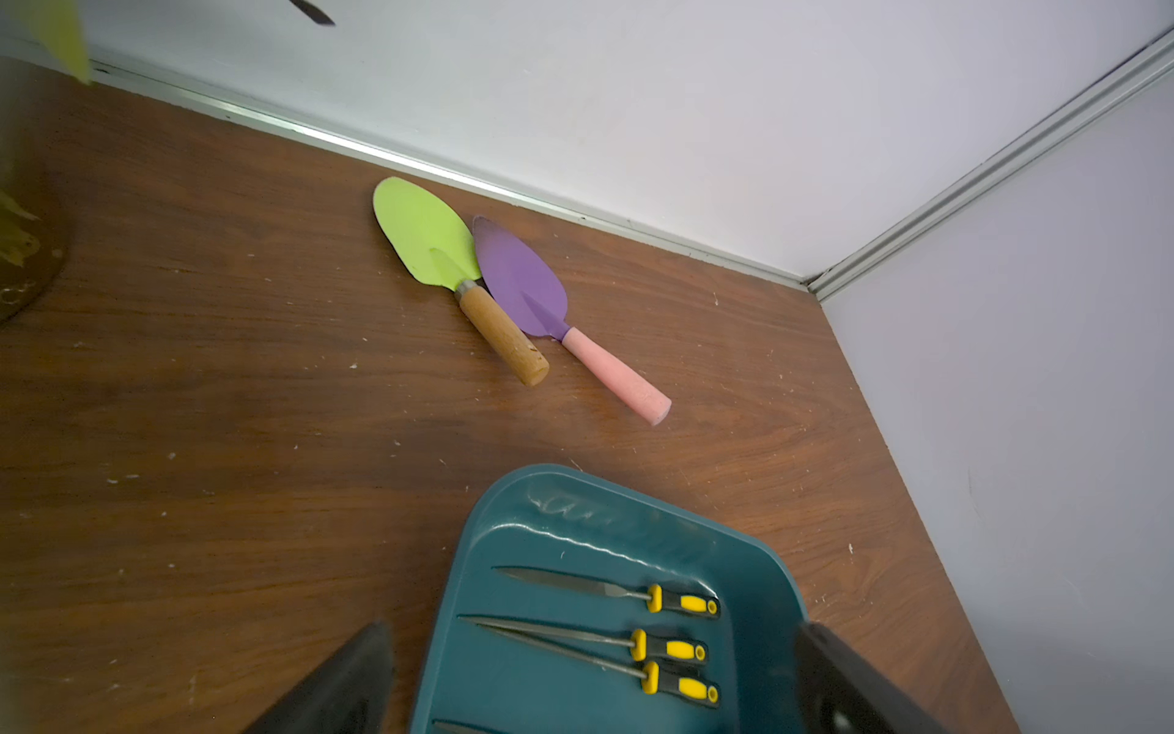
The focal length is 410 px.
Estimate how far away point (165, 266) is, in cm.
22.7
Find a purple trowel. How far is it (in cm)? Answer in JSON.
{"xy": [523, 284], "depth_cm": 34.8}
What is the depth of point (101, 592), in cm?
16.9
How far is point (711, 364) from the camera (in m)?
0.466
